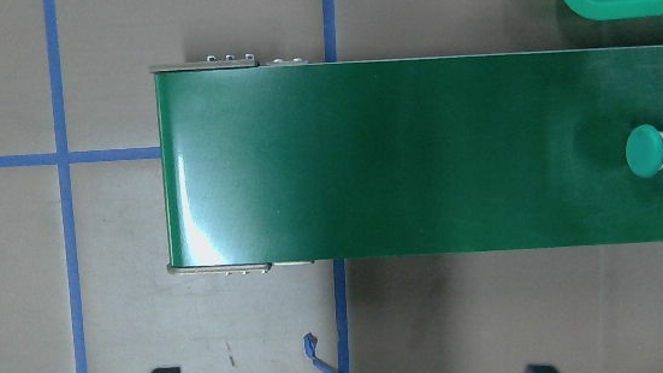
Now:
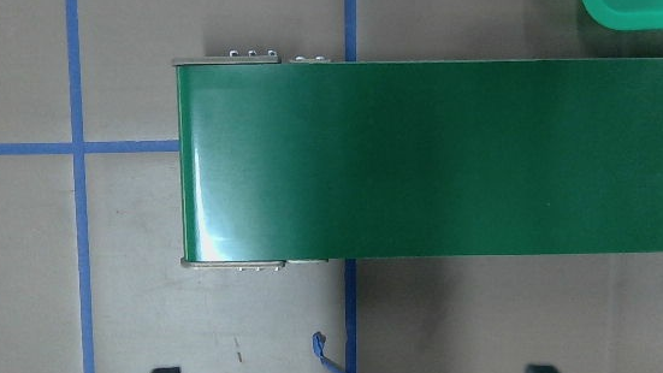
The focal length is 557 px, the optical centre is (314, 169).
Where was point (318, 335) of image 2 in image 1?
[309, 336]
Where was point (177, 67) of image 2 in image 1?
[155, 75]
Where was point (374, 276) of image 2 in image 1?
[363, 275]
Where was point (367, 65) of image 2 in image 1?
[347, 65]
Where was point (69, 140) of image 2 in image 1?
[53, 150]
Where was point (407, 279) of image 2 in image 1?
[396, 278]
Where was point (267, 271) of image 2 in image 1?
[255, 274]
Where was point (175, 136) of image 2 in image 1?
[157, 143]
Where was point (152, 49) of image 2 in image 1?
[132, 57]
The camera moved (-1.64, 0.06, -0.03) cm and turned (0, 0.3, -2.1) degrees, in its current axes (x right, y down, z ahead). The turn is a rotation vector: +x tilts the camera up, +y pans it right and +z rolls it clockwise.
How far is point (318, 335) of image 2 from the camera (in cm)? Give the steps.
Match in image 1: (309, 336)
Lens distortion: small
With the camera's turn undone = (309, 336) rotated by (0, -0.3, 2.1) degrees = (300, 336)
Shift in x = 300 - 318 = -18 px
Pixels from centre = 300 - 314 = -14 px
Depth = (focal length · move right - pixels from centre · move ahead) / shift = (557 · (-1.64) - (-14) · (-0.03)) / (-18) = (-913.48 - 0.42) / (-18) = -913.9 / (-18) = 50.8 cm
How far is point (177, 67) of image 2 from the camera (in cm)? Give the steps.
Match in image 1: (155, 75)
Lens distortion: small
With the camera's turn undone = (155, 75) rotated by (0, -0.3, 2.1) degrees = (155, 69)
Shift in x = 155 - 177 = -22 px
Pixels from centre = 155 - 314 = -159 px
Depth = (focal length · move right - pixels from centre · move ahead) / shift = (557 · (-1.64) - (-159) · (-0.03)) / (-22) = (-913.48 - 4.77) / (-22) = -918.25 / (-22) = 41.7 cm
